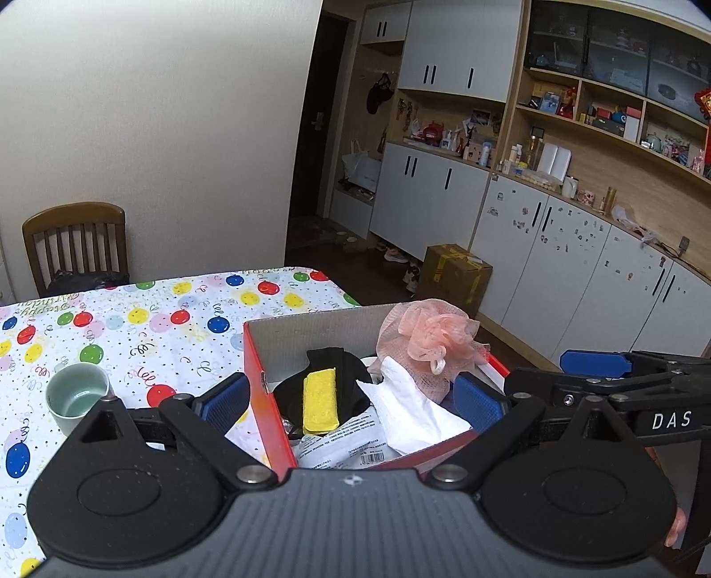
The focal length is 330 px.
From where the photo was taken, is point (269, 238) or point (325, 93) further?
point (325, 93)

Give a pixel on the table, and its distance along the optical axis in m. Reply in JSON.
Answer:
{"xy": [133, 320], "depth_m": 0.486}

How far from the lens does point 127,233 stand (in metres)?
1.062

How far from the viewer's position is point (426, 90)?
81.92 inches

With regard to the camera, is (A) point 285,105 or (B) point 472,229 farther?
(B) point 472,229

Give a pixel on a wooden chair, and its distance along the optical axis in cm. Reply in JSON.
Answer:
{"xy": [76, 245], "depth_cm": 92.6}

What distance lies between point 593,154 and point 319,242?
2.292 m

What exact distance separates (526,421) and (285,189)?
4.790 ft

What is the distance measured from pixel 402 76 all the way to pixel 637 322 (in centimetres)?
236.5

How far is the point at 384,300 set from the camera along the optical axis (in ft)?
7.404

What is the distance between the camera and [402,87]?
224.0 cm

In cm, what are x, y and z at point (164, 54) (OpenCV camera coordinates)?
(-66.3, -85.3, 80.3)

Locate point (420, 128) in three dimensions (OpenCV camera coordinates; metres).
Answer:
(0.582, -1.420, 2.537)

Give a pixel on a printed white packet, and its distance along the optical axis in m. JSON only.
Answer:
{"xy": [342, 449], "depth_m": 0.295}

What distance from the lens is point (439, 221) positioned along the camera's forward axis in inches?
89.09

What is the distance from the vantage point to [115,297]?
1.721ft

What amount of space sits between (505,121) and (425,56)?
852 millimetres

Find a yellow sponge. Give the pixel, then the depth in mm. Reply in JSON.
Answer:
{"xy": [319, 399], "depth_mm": 355}

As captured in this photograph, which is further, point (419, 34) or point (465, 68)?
point (419, 34)

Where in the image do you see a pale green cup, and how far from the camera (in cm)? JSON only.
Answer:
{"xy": [76, 396], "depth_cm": 28.9}

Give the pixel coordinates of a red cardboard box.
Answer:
(260, 391)

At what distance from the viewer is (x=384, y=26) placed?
218.0 centimetres

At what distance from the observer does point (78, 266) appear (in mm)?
962
